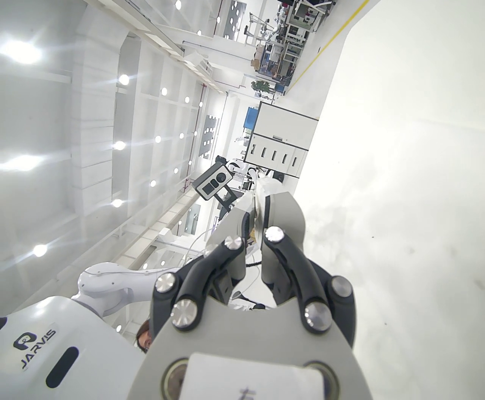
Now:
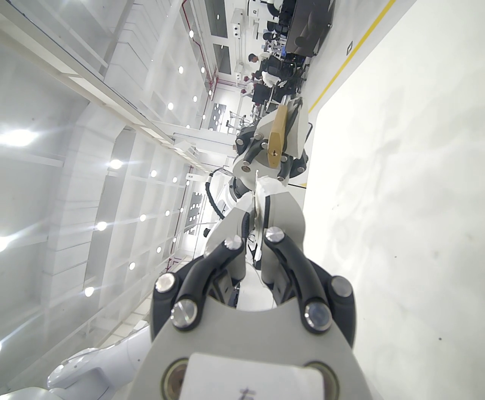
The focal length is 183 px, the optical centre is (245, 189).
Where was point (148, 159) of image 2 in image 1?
[157, 73]
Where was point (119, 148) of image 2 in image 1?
[125, 60]
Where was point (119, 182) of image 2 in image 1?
[130, 100]
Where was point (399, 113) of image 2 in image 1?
[443, 60]
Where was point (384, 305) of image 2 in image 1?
[347, 272]
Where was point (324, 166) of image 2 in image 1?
[341, 109]
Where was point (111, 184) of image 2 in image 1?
[122, 102]
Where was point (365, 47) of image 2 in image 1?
out of view
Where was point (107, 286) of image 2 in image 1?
[132, 200]
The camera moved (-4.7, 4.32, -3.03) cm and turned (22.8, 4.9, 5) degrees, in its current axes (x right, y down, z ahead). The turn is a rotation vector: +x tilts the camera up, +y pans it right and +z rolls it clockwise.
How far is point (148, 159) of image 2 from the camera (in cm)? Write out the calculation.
Match in image 1: (157, 73)
Lens distortion: small
Without the rotation = (157, 73) rotated by (-22.8, -4.9, -5) degrees = (145, 163)
Parallax in y = 163 - 159 = 4 px, too small to triangulate
Depth ~ 429.8 cm
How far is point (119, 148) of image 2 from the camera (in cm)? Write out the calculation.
Match in image 1: (125, 60)
Lens distortion: too large to triangulate
Depth ~ 343.5 cm
